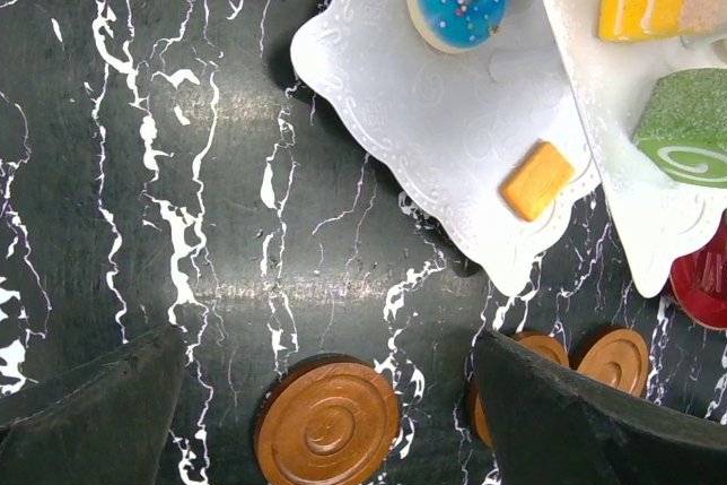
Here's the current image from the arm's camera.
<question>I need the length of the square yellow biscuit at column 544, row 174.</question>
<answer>The real-world length of the square yellow biscuit at column 544, row 174 comes to approximately 5.6 cm.</answer>
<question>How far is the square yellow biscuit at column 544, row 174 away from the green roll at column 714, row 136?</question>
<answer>The estimated distance from the green roll at column 714, row 136 to the square yellow biscuit at column 544, row 174 is 16.6 cm.</answer>
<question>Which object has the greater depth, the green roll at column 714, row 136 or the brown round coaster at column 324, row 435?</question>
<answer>Of the two, the green roll at column 714, row 136 and the brown round coaster at column 324, row 435, the farther is the brown round coaster.</answer>
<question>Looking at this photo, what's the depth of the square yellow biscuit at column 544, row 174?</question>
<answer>The square yellow biscuit at column 544, row 174 is at a depth of 37.0 cm.</answer>
